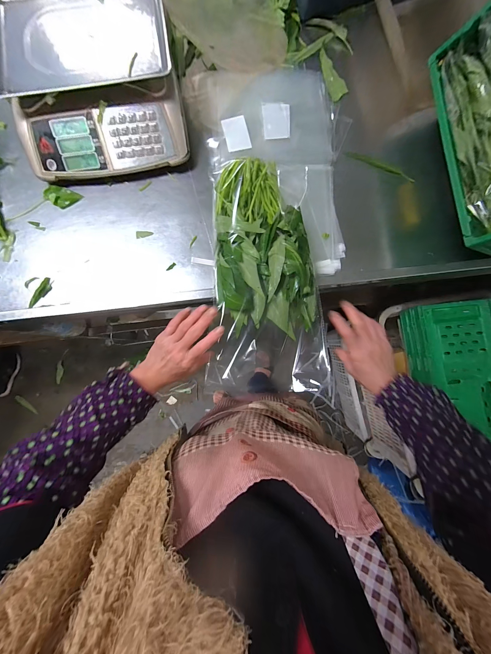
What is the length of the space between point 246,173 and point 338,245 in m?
0.254

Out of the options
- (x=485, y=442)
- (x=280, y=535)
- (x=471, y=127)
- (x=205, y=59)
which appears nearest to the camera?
(x=280, y=535)

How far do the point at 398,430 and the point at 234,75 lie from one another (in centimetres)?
83.3

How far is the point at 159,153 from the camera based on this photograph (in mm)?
517

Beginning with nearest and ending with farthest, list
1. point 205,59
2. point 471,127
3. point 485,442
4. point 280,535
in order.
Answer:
point 280,535
point 485,442
point 471,127
point 205,59

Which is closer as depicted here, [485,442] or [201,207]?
[485,442]

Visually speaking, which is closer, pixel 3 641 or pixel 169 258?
pixel 3 641

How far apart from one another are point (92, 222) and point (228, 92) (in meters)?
0.446

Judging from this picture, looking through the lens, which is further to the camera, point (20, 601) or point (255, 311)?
point (255, 311)

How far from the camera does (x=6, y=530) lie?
0.806 ft

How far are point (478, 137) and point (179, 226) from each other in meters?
0.582

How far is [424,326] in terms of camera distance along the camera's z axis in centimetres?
66.3

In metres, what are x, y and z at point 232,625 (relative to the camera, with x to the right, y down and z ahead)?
(-0.007, 0.159, 0.127)

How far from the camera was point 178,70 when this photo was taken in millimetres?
570

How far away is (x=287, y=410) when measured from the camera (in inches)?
22.65

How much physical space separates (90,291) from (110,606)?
53.3 centimetres

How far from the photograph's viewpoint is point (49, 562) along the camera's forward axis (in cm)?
16.3

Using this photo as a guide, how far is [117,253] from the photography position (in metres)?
0.535

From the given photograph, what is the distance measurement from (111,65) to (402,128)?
0.643 meters

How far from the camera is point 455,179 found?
1.467 ft

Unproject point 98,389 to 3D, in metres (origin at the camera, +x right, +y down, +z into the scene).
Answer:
(-0.219, 0.094, 0.355)

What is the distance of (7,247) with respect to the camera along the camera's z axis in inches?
20.73

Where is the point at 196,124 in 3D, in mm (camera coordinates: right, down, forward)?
(-115, -478, 564)
